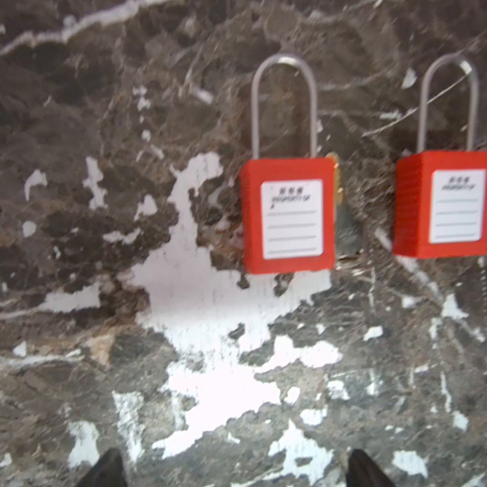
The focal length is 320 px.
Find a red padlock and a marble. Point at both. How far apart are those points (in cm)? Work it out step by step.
Red padlock: at (287, 188), depth ≈ 13.5 cm
Marble: at (29, 315), depth ≈ 14.6 cm
Gap in the image plane ≈ 12.6 cm
Depth gap = 14.6 − 13.5 = 1.1 cm
Straight-line distance = √(gap in the image plane² + depth gap²) = √(12.6² + 1.1²) = 12.6 cm
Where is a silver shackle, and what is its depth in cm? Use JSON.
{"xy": [281, 59], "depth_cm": 13.6}
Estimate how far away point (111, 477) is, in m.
0.08
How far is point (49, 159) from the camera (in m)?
0.14
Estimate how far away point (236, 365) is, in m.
0.17
